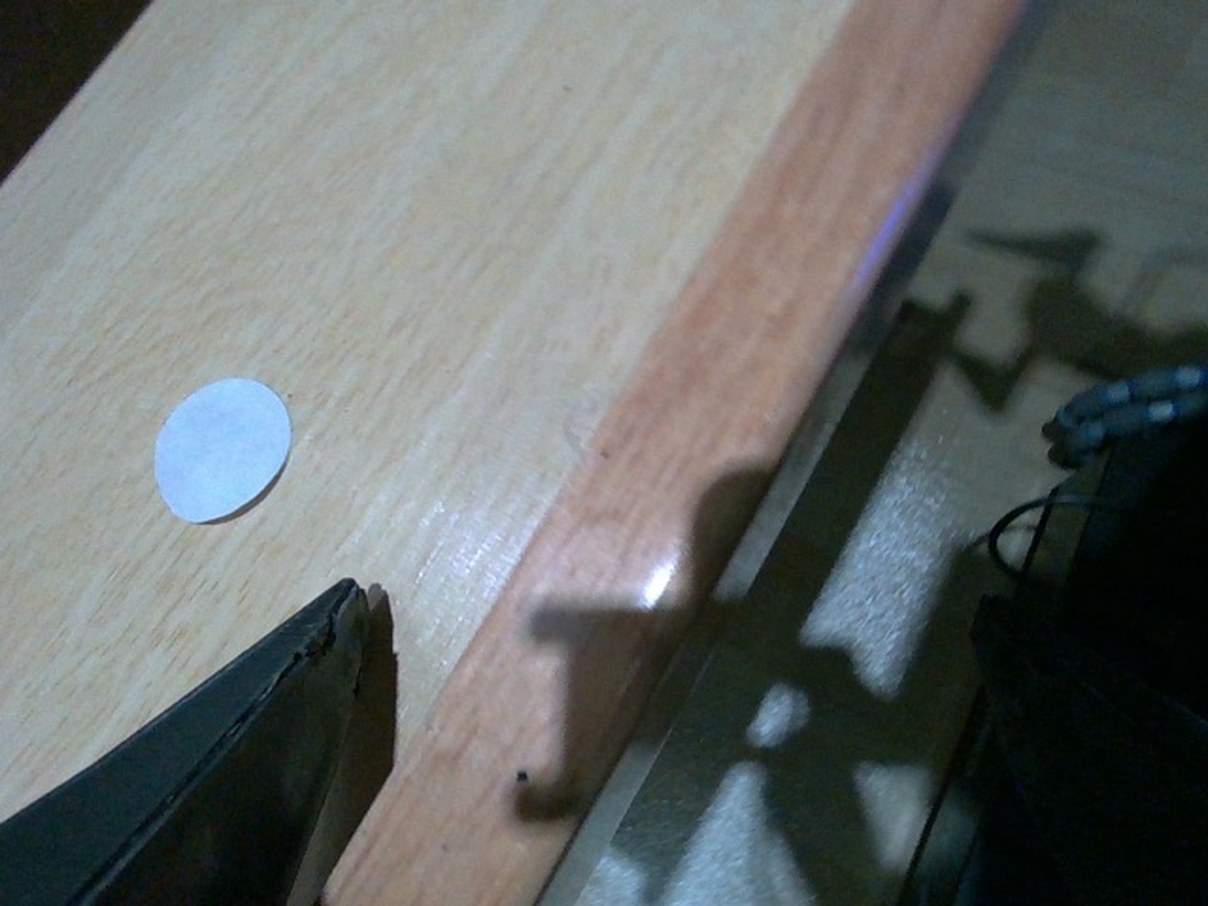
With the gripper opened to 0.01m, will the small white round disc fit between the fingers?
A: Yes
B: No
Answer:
B
